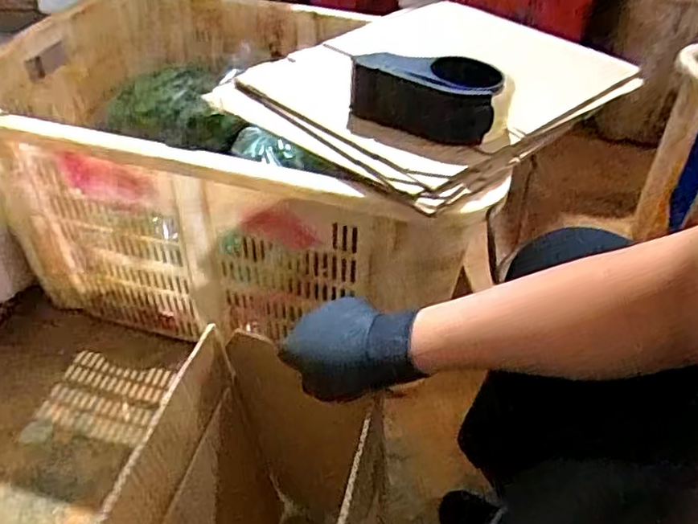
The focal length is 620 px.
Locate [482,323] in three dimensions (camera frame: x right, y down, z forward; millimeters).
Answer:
(88, 41, 409)

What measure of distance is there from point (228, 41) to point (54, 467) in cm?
72.0

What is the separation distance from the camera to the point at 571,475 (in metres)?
0.673

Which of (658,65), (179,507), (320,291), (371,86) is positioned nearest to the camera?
(179,507)

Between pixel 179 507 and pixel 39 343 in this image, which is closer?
pixel 179 507

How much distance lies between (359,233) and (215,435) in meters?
0.256

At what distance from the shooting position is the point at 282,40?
100.4 centimetres

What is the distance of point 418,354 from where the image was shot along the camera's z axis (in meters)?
0.416

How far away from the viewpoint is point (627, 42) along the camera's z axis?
1133 millimetres

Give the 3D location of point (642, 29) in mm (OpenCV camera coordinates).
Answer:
(537, -427, 1130)

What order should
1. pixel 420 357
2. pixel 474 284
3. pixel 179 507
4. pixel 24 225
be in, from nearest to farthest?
pixel 420 357
pixel 179 507
pixel 24 225
pixel 474 284

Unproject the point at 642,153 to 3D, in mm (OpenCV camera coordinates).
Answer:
(638, -236, 1342)

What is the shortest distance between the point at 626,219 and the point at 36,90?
1044mm

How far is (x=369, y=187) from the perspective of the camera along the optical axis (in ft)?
1.938

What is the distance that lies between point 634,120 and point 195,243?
1.023 m

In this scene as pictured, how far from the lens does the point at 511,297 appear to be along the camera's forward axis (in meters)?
0.412

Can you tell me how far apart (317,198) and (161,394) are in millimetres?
415

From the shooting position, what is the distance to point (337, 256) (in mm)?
697

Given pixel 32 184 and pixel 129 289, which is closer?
pixel 32 184

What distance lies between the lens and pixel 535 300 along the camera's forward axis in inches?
15.95

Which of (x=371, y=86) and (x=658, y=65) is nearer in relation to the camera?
(x=371, y=86)

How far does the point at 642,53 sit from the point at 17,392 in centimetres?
120.4

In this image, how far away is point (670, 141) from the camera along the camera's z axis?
92.5 cm
